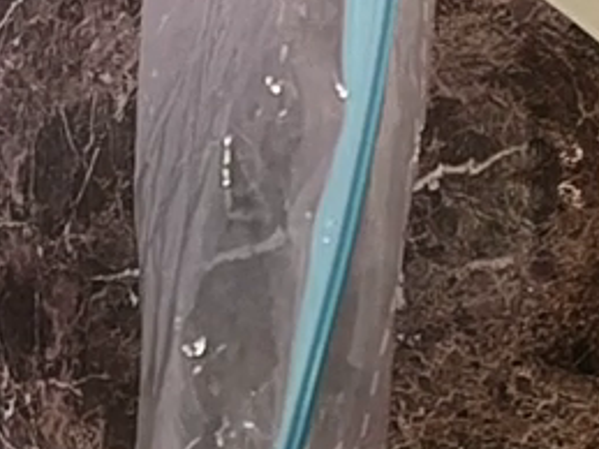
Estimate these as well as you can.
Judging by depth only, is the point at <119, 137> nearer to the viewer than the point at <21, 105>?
Yes
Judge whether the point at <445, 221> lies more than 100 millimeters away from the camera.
Yes
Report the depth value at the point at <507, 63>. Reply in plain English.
248 millimeters, roughly.
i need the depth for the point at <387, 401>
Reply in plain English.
It's 278 millimeters away.
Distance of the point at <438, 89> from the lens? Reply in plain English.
That's 269 millimeters.
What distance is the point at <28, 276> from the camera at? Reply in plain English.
Depth: 517 millimeters.
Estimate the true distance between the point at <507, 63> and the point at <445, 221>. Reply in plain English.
approx 57 millimeters
